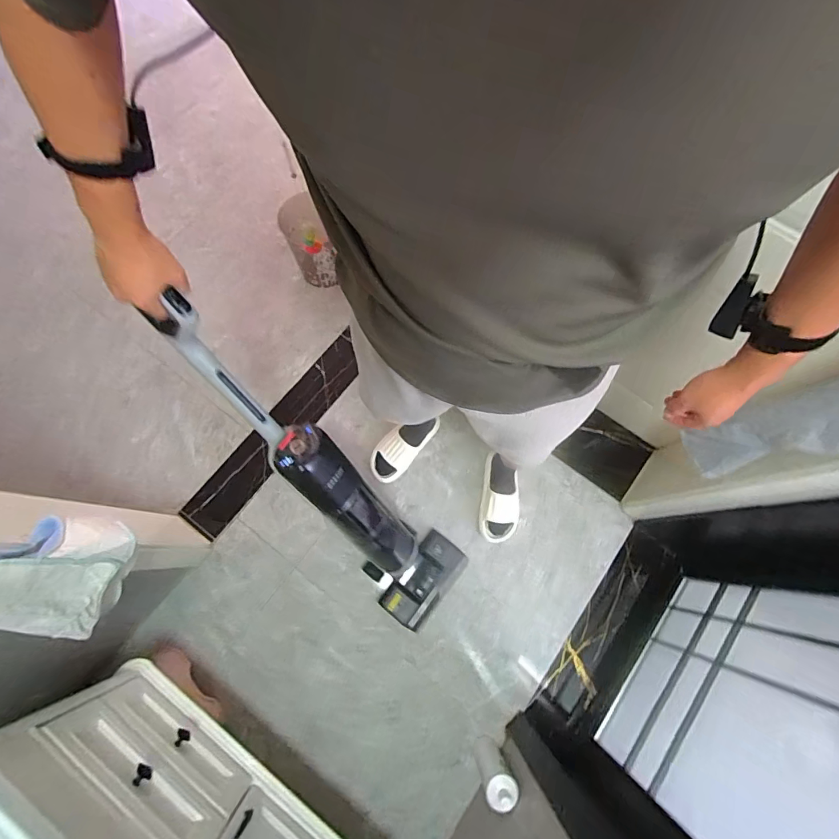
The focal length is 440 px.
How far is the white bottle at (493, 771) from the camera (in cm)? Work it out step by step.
Edges: (486, 736), (507, 814)
True size: about 21.1 cm
Size in pixels = sqrt((507 - 486)^2 + (814 - 736)^2) = 81 px
Depth = focal length * true size / size in pixels = 440 * 21.1 / 81 = 114.6 cm
